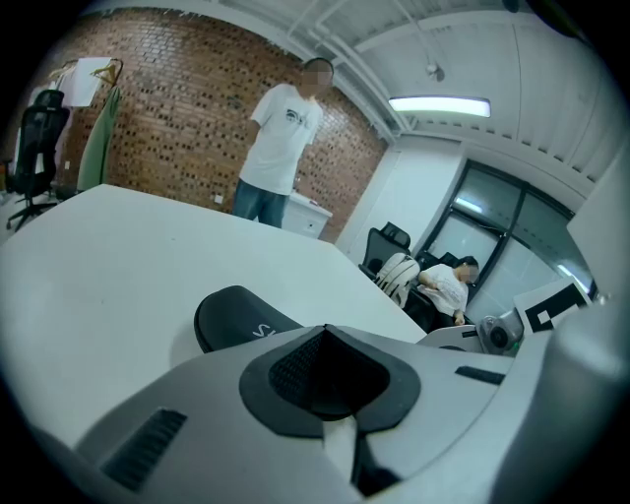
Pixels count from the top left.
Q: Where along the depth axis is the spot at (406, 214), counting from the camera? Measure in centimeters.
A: Around 195.6 cm.
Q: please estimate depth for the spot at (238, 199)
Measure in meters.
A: Around 0.890 m.
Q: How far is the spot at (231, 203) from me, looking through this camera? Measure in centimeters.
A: Around 165.2 cm.
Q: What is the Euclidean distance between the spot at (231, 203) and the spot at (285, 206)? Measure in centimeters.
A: Around 105.6 cm.
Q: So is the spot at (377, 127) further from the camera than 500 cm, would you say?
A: No.
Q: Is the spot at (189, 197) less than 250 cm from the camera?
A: Yes.
